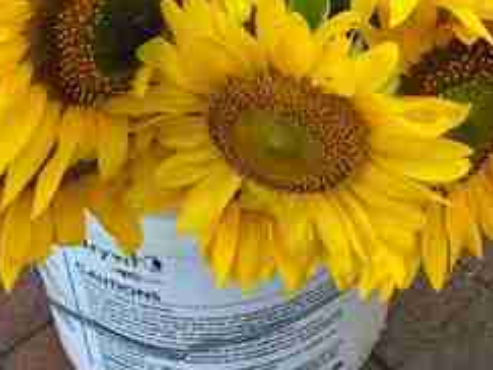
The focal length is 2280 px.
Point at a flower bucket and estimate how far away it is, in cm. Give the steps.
Pixel: (199, 336)
Edge pixels: (49, 299), (358, 368)
Size in pixels = √((358 − 49)² + (368 − 299)²) = 317 px
Physical size ≈ 20.1 cm
Distance from the camera = focal length × physical size / size in pixels = 2280 × 20.1 / 317 = 144.6 cm
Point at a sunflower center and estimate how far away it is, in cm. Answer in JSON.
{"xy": [110, 11], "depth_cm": 105.8}
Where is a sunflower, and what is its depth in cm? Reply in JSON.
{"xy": [78, 1], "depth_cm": 105.6}
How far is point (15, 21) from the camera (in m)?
1.031
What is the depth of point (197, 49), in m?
1.049
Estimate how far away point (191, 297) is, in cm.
135.2
